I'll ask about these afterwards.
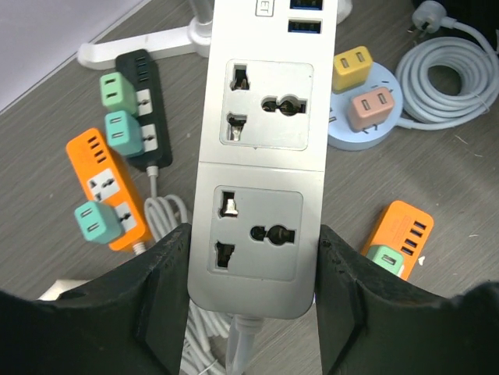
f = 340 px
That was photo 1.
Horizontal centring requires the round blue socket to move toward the left.
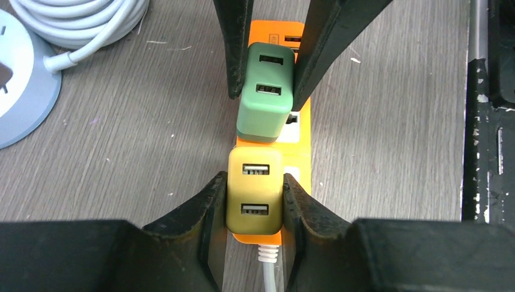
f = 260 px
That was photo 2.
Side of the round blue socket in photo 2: left.
